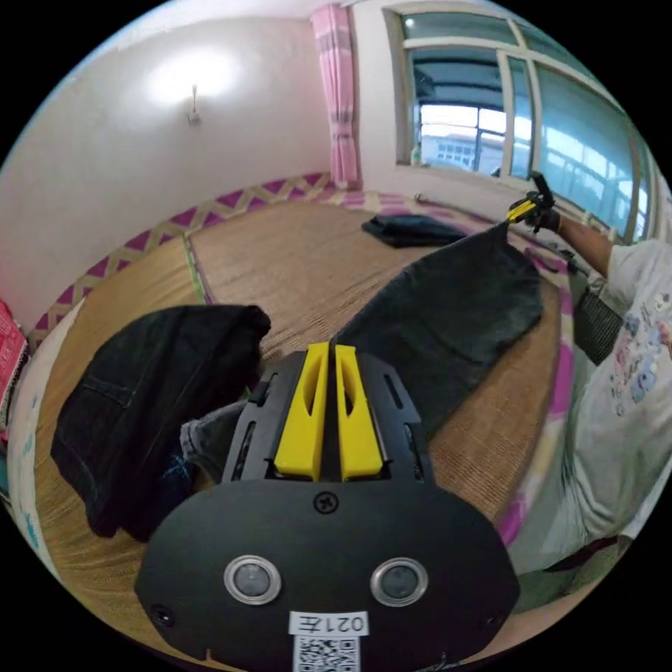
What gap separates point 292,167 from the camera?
1.476m

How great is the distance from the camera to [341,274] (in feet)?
1.810

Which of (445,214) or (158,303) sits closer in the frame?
(158,303)

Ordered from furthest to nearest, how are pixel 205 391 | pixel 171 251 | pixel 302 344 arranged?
1. pixel 171 251
2. pixel 302 344
3. pixel 205 391

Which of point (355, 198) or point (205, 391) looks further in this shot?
point (355, 198)

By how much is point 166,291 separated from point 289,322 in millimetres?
593

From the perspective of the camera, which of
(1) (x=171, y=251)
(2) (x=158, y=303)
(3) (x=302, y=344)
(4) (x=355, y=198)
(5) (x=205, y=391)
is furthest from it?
(4) (x=355, y=198)

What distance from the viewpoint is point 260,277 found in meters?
0.590

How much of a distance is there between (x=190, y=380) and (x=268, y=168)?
1904 millimetres

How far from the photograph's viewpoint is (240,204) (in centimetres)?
141.8

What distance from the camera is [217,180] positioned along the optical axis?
1.190 metres

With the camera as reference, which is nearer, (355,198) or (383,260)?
(383,260)

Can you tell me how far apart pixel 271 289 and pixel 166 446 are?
0.449m

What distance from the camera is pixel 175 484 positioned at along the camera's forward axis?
0.157 metres

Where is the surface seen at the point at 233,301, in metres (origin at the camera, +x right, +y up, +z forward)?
(-0.276, 0.095, 0.517)

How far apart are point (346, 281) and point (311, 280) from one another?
0.095 meters

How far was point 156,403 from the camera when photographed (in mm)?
185

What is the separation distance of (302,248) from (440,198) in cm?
121.6

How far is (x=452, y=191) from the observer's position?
1.116 metres

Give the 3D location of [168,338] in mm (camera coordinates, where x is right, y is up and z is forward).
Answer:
(-247, -1, 247)

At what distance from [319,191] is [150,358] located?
6.703ft

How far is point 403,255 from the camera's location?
0.608m

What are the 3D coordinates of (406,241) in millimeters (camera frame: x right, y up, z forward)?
(237, 319, 636)
